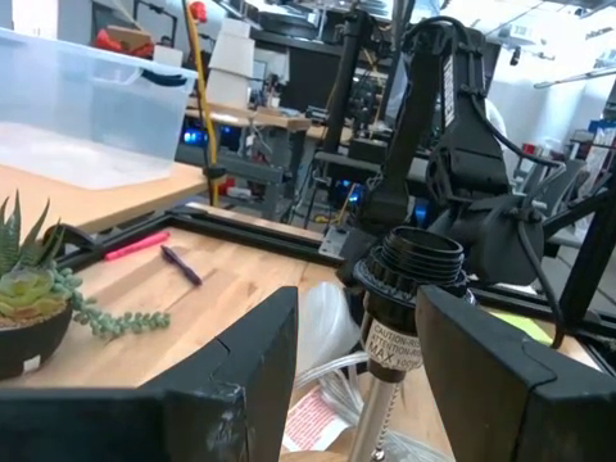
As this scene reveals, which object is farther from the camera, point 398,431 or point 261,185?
point 261,185

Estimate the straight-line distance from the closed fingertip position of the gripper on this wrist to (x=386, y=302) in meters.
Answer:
0.067

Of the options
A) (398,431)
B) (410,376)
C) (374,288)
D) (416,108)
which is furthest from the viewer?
(416,108)

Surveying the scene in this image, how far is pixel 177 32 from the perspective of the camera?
420.5cm

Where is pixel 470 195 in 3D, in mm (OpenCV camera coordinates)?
(174, -38, 440)

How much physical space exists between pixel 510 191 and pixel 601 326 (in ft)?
1.296

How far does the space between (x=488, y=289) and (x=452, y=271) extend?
0.618 m

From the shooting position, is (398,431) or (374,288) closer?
(374,288)

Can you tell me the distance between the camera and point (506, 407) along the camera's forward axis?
0.063 meters

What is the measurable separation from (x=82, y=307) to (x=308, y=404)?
0.749 ft

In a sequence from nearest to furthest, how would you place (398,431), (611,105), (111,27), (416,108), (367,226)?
1. (398,431)
2. (416,108)
3. (367,226)
4. (111,27)
5. (611,105)

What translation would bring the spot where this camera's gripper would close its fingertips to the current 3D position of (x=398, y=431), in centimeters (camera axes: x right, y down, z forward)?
(6.7, 15.9, 25.5)

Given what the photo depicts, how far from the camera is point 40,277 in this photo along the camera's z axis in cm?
35.8

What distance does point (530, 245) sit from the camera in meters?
0.371

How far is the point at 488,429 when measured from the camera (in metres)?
0.069

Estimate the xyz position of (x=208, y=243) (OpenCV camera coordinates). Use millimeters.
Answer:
(-169, 21, 715)

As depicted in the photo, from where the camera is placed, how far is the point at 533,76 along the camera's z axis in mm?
5318

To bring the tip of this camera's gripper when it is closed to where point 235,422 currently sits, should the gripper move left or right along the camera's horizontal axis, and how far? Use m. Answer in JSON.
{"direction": "left", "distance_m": 0.023}

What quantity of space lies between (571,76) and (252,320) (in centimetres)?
625.3

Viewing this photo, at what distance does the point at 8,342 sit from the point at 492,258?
39.6 centimetres

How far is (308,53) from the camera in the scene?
5.624 m

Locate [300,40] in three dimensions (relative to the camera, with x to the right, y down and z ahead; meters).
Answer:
(-0.090, -2.549, 5.564)

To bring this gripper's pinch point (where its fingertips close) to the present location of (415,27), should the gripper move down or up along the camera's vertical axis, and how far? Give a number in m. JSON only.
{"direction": "up", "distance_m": 0.294}

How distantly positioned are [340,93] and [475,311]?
3.642ft

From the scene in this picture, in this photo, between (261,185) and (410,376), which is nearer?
(410,376)

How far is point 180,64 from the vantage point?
2.217m

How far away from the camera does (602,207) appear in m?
0.626
